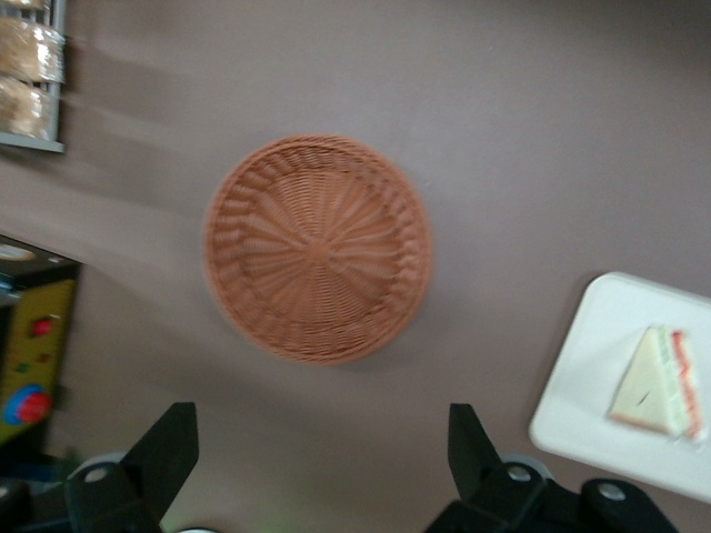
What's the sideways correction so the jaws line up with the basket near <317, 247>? Left by 42 millimetres.
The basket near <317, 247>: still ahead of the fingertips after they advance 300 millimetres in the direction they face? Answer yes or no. Yes.
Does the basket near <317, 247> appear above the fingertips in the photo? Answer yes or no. Yes.
